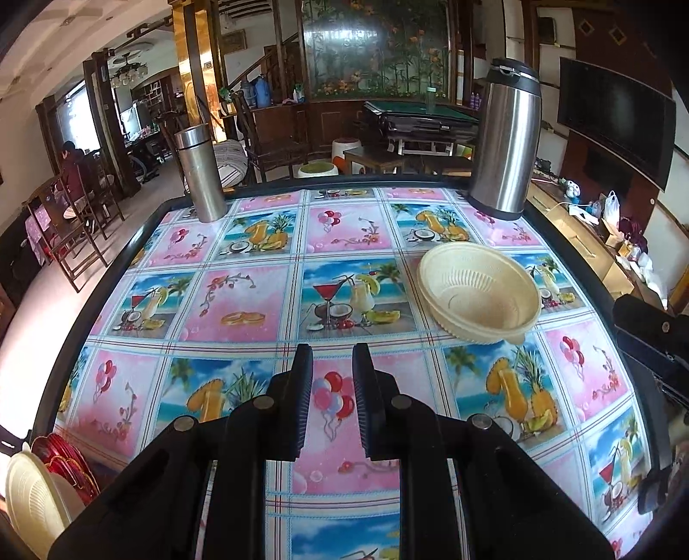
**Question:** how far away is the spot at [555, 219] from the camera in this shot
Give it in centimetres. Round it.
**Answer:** about 129 centimetres

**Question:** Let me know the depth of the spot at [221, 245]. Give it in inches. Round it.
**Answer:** about 16 inches

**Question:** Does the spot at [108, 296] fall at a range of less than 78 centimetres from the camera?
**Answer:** yep

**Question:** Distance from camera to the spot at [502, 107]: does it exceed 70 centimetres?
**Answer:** nope

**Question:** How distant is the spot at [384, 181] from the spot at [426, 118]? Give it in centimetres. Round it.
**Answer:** about 137 centimetres

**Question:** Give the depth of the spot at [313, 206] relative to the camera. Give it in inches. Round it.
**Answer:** about 18 inches

